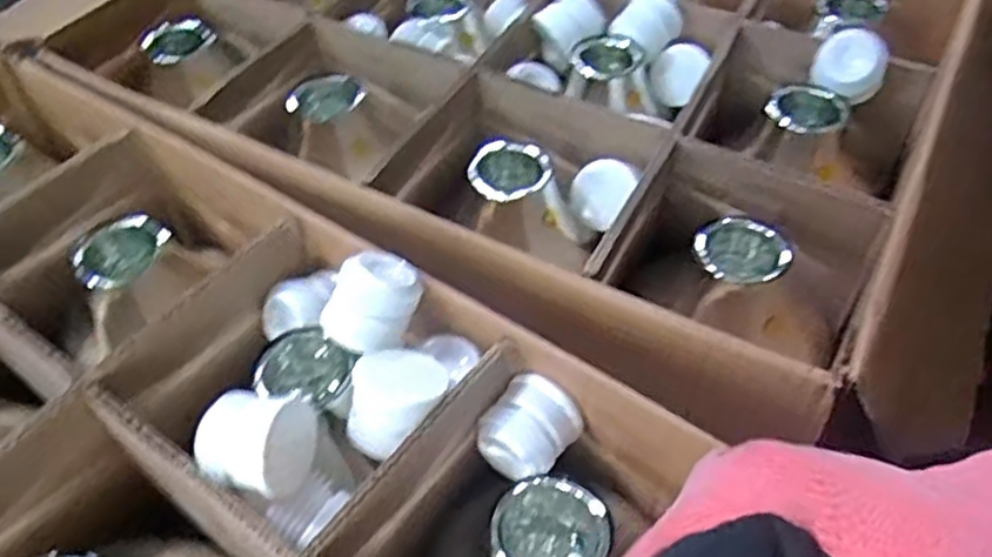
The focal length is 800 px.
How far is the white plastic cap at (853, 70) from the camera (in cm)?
53.5
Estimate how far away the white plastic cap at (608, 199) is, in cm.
53.0
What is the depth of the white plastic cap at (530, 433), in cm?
40.0
